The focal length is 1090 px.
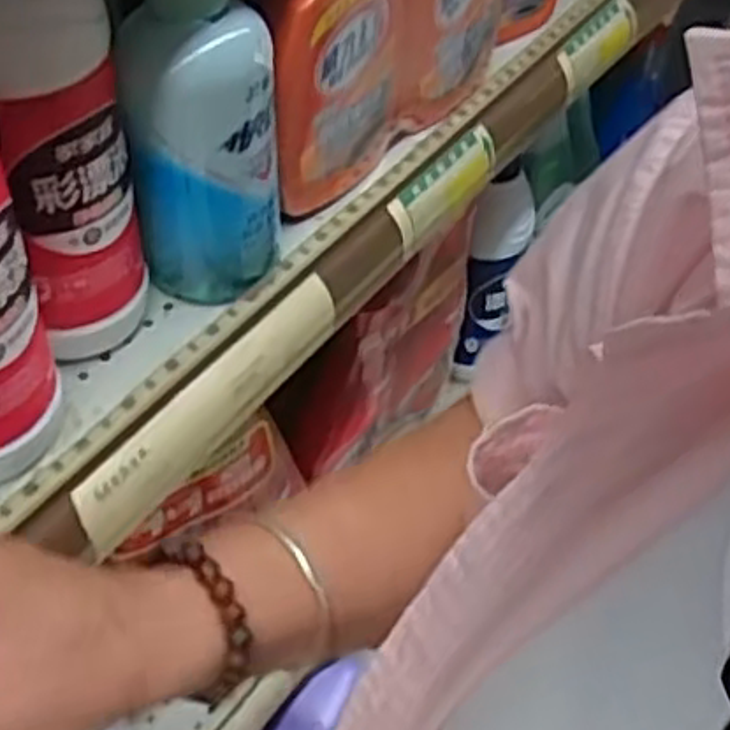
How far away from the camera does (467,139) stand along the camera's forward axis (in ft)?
2.22

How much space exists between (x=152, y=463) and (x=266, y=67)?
0.19 metres

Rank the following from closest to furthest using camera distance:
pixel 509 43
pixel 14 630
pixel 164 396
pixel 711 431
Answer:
pixel 711 431 → pixel 14 630 → pixel 164 396 → pixel 509 43

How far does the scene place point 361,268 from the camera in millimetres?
616

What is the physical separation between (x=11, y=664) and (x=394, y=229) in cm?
37.9

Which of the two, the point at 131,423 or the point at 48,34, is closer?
the point at 48,34

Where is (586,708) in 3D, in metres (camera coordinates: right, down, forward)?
(0.050, 0.078, 0.254)

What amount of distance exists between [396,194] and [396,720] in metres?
0.38

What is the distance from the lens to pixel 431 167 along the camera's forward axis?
65.6cm

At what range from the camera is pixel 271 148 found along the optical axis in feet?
1.69

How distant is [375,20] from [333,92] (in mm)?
45

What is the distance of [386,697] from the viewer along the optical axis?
0.32m

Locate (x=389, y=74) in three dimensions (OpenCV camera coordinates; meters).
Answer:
(0.014, -0.164, 0.609)

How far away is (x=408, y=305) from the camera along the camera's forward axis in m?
0.77

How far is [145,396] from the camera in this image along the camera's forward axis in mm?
522

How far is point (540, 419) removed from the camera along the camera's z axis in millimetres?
343

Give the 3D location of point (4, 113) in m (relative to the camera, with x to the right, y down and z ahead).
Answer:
(-0.142, -0.099, 0.424)

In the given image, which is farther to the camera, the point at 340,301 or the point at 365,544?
the point at 340,301

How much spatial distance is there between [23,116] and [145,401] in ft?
0.50

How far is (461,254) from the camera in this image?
31.91 inches

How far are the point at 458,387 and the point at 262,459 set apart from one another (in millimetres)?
310

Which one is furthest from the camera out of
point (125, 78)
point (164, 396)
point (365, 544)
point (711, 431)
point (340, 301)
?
point (340, 301)

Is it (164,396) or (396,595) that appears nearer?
(396,595)
